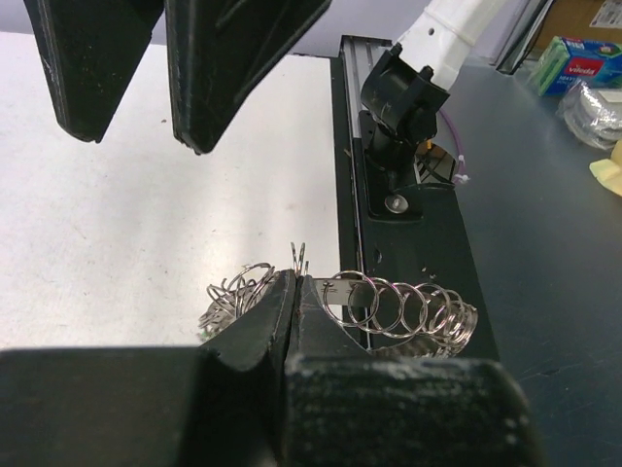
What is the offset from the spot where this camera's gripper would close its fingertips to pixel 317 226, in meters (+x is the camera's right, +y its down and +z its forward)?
(0.015, -0.031, 0.316)

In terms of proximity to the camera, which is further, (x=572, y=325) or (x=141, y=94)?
(x=141, y=94)

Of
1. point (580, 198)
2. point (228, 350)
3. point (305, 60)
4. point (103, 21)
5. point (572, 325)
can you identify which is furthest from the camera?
point (305, 60)

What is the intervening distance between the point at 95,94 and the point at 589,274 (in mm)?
539

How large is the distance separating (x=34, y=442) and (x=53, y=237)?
1.556 ft

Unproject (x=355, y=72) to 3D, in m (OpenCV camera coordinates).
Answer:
(0.079, -0.281, 0.648)

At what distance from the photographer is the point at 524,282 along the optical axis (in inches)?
17.63

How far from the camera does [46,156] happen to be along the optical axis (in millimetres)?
486

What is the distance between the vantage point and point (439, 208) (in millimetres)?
494

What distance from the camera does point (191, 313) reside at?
0.39 m

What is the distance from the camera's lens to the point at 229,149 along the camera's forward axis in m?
0.52

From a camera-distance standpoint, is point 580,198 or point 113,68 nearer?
point 113,68

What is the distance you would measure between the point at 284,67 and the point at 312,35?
11.0 cm

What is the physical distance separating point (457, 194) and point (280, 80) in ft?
1.08

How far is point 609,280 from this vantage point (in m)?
0.46

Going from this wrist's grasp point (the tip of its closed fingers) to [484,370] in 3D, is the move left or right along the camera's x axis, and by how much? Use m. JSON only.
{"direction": "right", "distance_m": 0.020}

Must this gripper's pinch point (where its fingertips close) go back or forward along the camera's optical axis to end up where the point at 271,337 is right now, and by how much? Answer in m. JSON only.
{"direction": "back", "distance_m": 0.065}

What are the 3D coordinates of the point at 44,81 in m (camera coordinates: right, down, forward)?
(-0.396, -0.234, 0.565)

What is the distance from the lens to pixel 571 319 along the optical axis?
426 millimetres

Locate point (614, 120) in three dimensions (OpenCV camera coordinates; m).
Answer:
(0.439, -0.169, 0.543)

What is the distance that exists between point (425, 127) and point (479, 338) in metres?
0.24

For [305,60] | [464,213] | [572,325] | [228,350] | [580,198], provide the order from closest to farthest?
[228,350]
[572,325]
[464,213]
[580,198]
[305,60]

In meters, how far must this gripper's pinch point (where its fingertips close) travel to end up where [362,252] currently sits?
0.31

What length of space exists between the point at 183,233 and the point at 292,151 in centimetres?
19.0

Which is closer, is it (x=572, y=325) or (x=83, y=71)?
(x=83, y=71)

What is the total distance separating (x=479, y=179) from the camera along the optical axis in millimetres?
533

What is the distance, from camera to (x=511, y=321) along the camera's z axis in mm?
418
